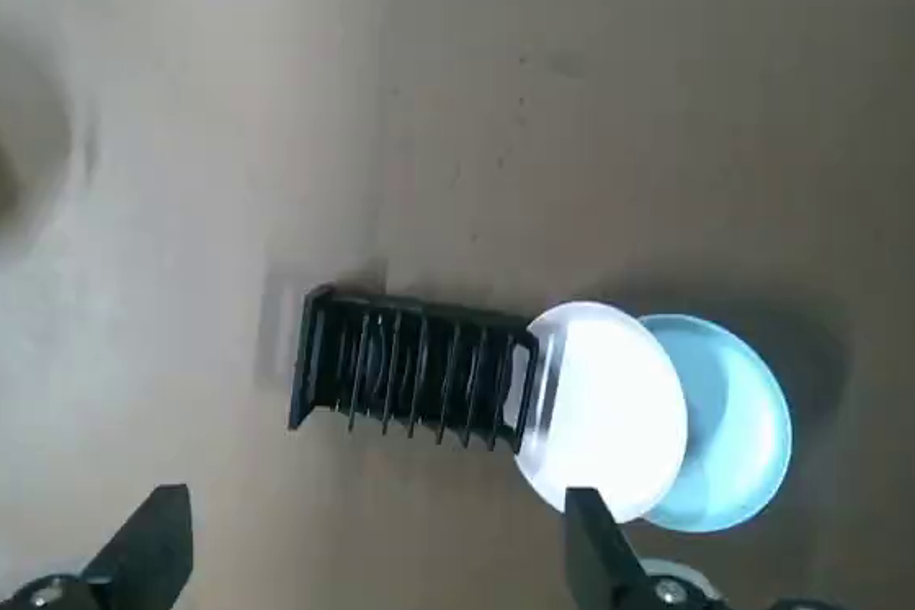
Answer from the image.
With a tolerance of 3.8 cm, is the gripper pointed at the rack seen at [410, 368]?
Nope

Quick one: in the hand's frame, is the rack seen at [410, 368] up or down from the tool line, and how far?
Down 8.6 cm

